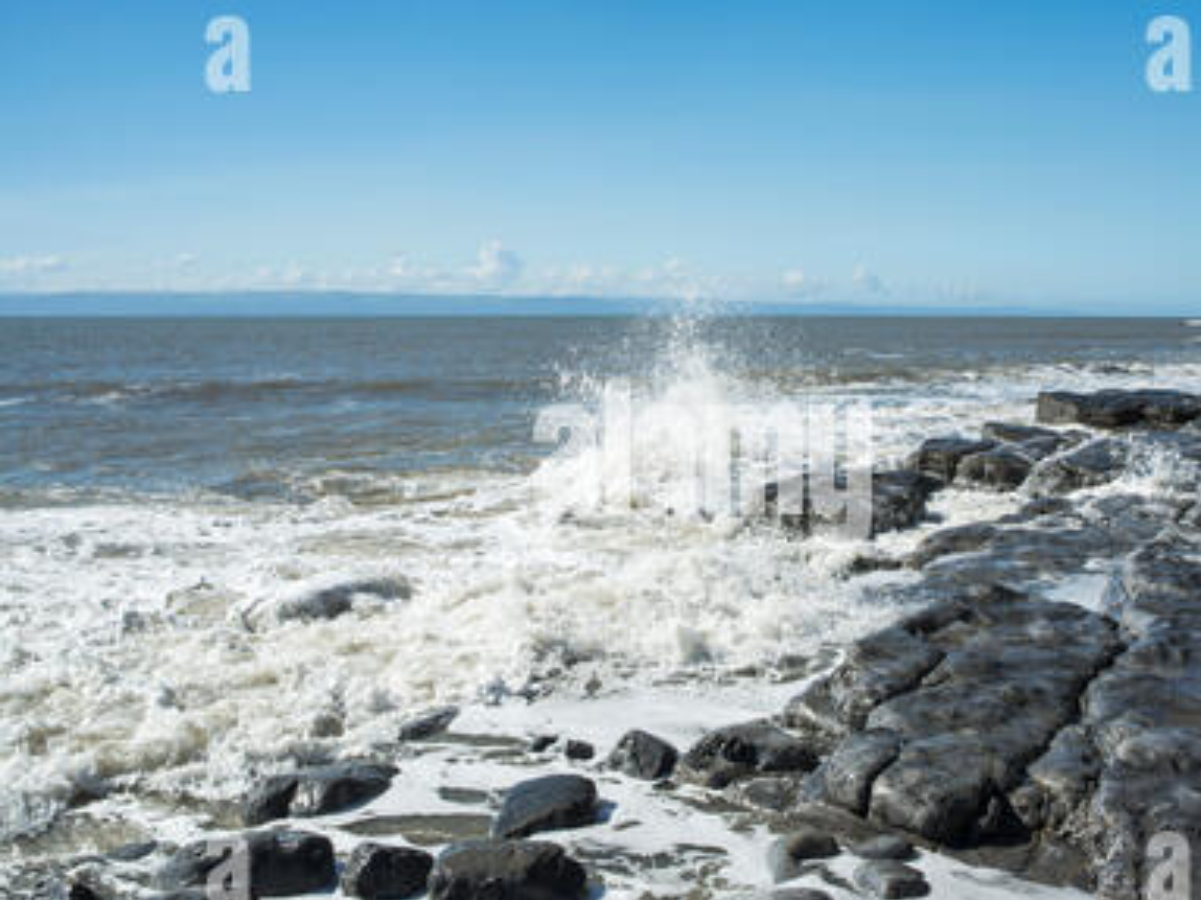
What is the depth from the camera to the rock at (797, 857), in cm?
453.1
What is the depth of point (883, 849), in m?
4.508
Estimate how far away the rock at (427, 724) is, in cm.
611.3
